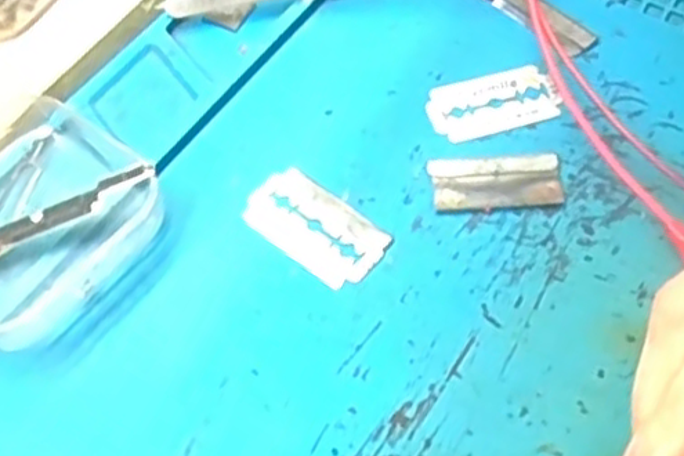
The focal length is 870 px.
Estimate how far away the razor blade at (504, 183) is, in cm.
25.8
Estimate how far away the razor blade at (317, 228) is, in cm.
24.9
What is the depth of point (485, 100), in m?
0.274
